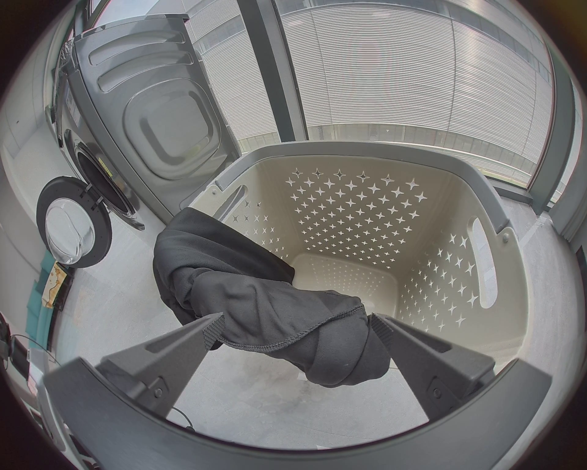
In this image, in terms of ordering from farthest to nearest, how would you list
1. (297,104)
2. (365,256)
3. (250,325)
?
(297,104) → (365,256) → (250,325)

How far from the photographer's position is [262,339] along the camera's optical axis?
10.9cm

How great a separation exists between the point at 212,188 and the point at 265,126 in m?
0.548

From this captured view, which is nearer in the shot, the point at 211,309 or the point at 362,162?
the point at 211,309

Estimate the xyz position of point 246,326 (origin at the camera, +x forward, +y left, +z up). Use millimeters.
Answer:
(114, 38, -73)

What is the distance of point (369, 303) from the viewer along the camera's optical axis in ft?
1.123

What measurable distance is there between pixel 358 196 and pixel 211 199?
236mm

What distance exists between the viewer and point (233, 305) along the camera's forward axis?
12.2 centimetres

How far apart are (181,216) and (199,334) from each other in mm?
170

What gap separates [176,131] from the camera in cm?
29.6

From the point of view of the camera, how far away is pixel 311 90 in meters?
0.483

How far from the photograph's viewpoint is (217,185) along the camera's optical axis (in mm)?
228

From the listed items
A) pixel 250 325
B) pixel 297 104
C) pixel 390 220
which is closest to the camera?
pixel 250 325

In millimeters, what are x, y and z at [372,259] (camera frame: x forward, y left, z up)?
(349, -184, -56)

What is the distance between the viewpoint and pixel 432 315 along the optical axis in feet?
0.556

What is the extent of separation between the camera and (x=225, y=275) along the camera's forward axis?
0.461ft

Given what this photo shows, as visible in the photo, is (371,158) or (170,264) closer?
(170,264)

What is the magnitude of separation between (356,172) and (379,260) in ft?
0.714

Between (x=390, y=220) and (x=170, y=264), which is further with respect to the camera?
(x=390, y=220)

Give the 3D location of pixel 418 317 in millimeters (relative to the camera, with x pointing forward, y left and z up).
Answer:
(210, -213, -140)

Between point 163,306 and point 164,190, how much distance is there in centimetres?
49.8

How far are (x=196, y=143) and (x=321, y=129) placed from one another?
1.689 ft

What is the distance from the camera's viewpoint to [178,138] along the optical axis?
306 mm
